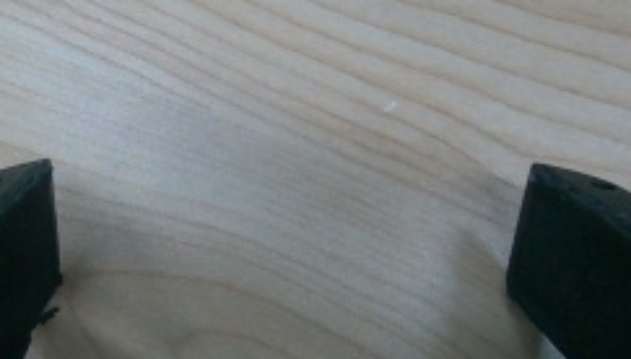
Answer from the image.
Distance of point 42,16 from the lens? 0.121m
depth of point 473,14 0.137m
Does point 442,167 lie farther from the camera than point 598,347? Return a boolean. True
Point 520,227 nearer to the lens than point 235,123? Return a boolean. True
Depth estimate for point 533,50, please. 0.134m
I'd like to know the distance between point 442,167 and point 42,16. 0.094m
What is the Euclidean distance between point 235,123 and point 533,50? 0.069m
